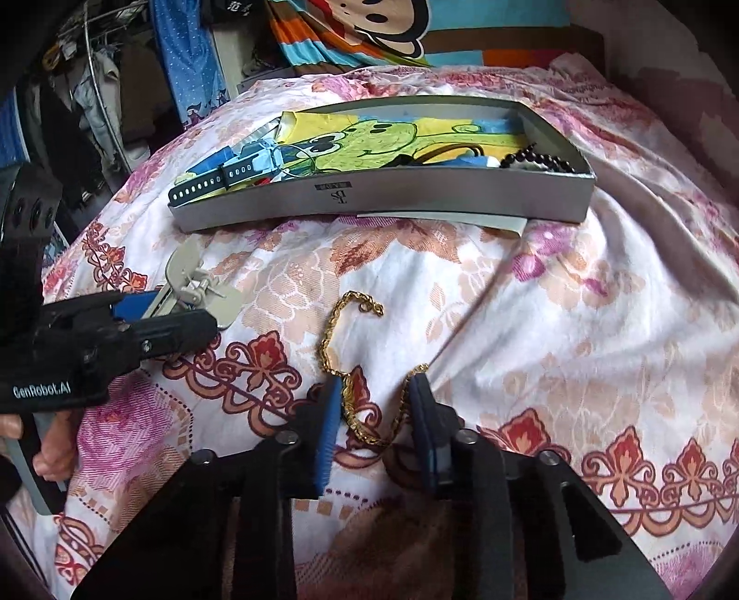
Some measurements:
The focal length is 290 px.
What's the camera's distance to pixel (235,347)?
13.6cm
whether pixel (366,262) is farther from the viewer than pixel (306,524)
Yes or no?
Yes
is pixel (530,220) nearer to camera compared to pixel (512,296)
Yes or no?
No
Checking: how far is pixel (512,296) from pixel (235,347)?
14.1cm
